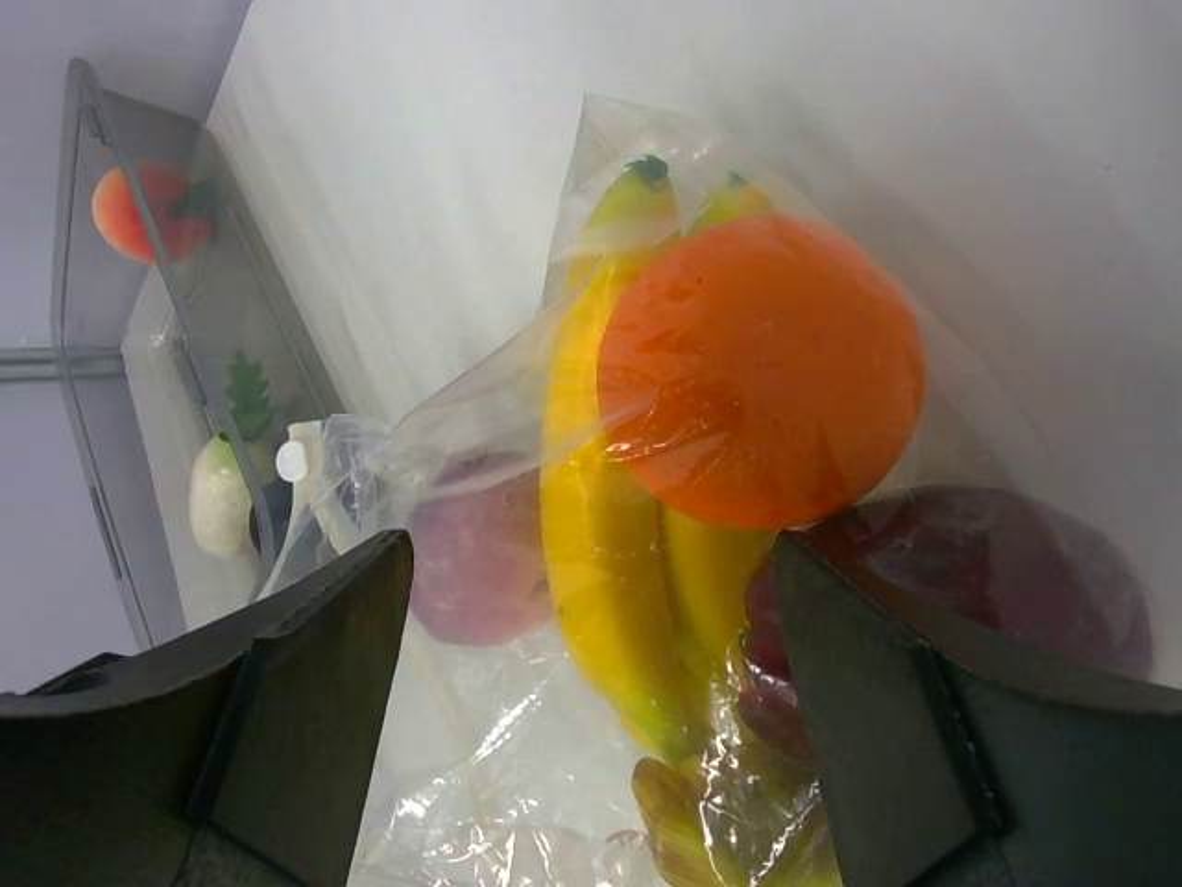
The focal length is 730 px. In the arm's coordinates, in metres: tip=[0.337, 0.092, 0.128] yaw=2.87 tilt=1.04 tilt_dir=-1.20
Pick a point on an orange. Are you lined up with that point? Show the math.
Orange: pixel (761, 352)
Spot straight below the gripper: (853, 482)
Error right in the image ≈ 0.023 m (measured parallel to the ground, though from here the point appears left of the landing spot)
Error up in the image ≈ 0.040 m
Image right, in the arm's axes = (cos(yaw), sin(yaw)) = (cos(2.87), sin(2.87)) = (-0.963, 0.268)
Image up, in the arm's axes = (-sin(yaw), cos(yaw)) = (-0.268, -0.963)
Move = error right · image right + error up · image up = 0.023 · (-0.963, 0.268) + 0.040 · (-0.268, -0.963) = (-0.033, -0.032) m
Target = tip + move = (0.337, 0.092) + (-0.033, -0.032) = (0.304, 0.060) m
Length of the move = √((-0.033)² + (-0.032)²) = 0.046 m
Lined up (within 0.02 m)? 0.046 ≥ 0.02, so no
